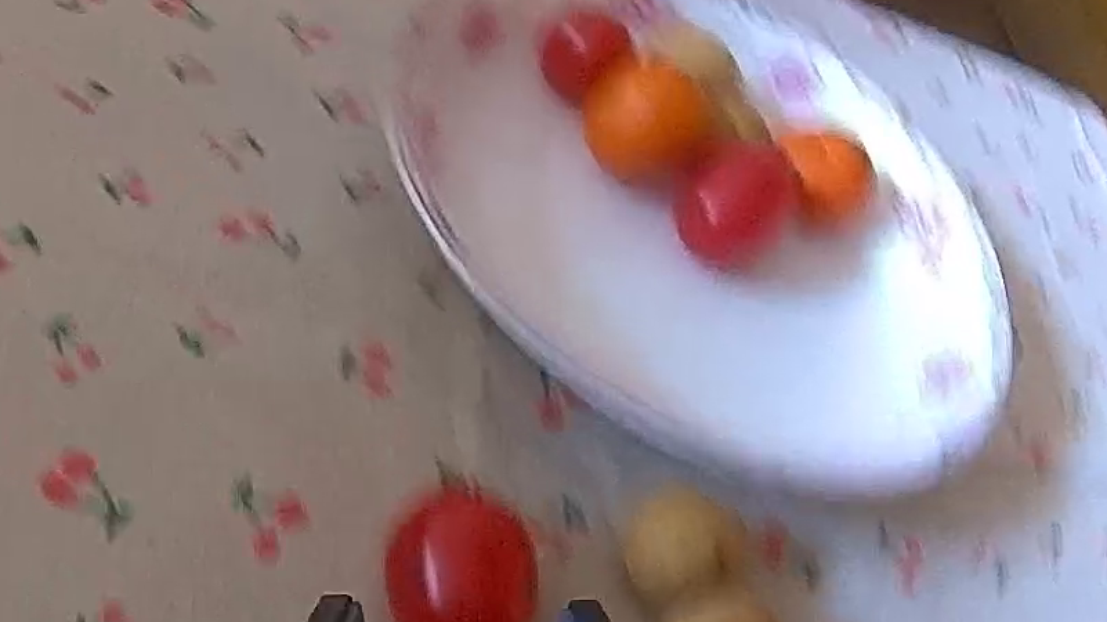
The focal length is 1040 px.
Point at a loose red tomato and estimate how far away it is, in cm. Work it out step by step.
Location: (463, 578)
Edge pixels: (384, 583), (538, 583)
Size in pixels = 538 - 384 = 154 px
Real size ≈ 2.9 cm
Distance from the camera = focal length · real size / size in pixels = 1040 · 2.9 / 154 = 19.6 cm
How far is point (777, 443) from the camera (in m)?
0.247
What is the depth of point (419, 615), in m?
0.188
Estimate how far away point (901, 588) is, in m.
0.247
